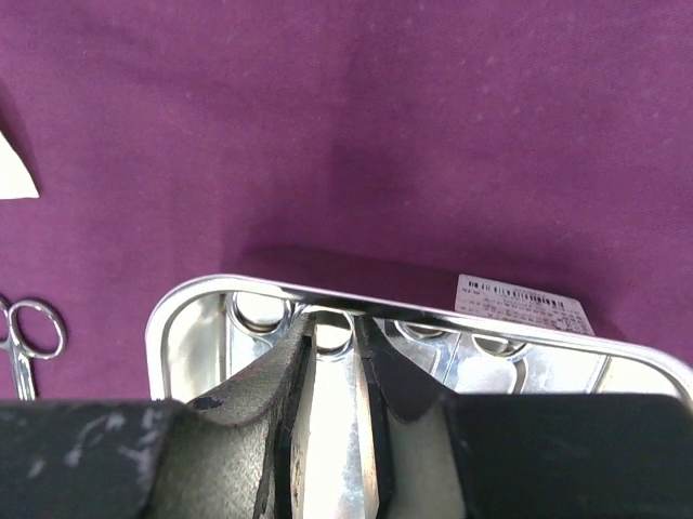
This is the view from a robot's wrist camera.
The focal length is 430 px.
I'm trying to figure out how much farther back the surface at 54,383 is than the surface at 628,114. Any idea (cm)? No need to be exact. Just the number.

7

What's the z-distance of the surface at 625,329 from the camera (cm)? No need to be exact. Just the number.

15

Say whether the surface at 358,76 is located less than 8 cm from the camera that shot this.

No

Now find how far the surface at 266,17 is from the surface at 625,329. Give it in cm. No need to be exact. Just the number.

16

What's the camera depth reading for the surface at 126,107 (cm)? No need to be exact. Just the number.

14

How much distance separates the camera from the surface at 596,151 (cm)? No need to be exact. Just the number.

13

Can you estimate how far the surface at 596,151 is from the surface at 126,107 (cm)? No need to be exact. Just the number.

15

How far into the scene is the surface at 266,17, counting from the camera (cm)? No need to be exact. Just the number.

13

